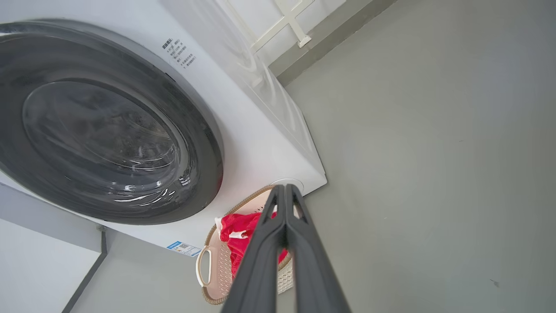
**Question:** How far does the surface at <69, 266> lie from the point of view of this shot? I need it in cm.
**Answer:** ~155.6 centimetres

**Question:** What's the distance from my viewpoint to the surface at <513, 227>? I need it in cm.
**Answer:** ~33.8 centimetres

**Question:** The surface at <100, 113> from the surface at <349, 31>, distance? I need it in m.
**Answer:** ~1.107 metres

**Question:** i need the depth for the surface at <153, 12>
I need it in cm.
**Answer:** ~31.0 centimetres

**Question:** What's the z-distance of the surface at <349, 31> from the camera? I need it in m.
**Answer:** ~1.047 metres

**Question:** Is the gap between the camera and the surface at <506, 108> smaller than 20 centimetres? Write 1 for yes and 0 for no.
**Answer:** 0

